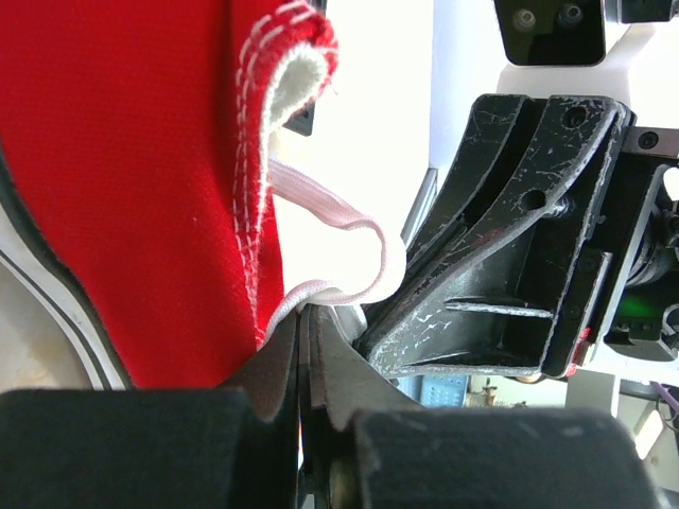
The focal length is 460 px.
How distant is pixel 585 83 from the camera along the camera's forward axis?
0.198m

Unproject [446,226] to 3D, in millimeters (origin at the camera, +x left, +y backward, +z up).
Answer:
(-38, -168, 10)

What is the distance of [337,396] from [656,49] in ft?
0.637

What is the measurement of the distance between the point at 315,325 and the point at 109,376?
67 millimetres

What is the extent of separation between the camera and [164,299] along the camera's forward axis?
0.086 metres

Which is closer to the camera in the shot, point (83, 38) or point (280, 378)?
point (83, 38)

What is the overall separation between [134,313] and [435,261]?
10.0 centimetres

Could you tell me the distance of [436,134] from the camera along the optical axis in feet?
2.450

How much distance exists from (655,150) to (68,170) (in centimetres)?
18.2

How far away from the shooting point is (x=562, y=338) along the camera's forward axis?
0.177m

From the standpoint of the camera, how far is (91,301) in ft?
0.285

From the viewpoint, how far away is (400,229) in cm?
59.9

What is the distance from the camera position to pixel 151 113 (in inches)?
2.44

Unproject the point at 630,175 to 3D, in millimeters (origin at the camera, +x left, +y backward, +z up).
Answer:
(-107, -176, 29)

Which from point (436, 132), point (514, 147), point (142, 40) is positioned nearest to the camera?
point (142, 40)

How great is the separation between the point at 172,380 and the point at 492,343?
0.124m

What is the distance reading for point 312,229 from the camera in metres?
0.306

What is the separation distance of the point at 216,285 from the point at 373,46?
350 mm

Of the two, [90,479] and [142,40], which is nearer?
[90,479]

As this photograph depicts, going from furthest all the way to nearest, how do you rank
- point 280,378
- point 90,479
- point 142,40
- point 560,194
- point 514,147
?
point 514,147
point 560,194
point 280,378
point 142,40
point 90,479

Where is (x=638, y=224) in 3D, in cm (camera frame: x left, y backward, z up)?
(-11.0, -17.5, 1.1)

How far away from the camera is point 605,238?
0.180m

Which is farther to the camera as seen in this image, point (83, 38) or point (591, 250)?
point (591, 250)
